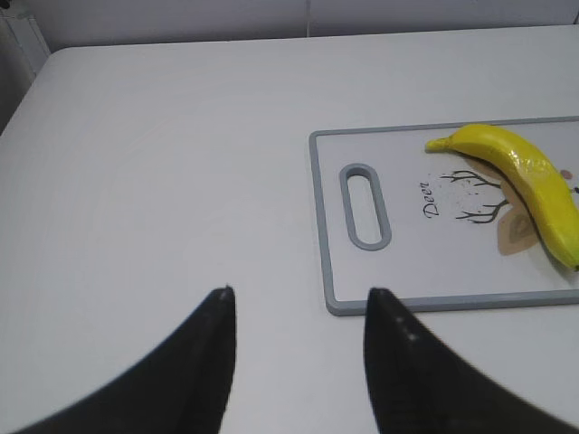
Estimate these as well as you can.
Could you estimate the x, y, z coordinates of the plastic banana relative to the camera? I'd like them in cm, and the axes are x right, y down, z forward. (22.9, -0.9, 40.4)
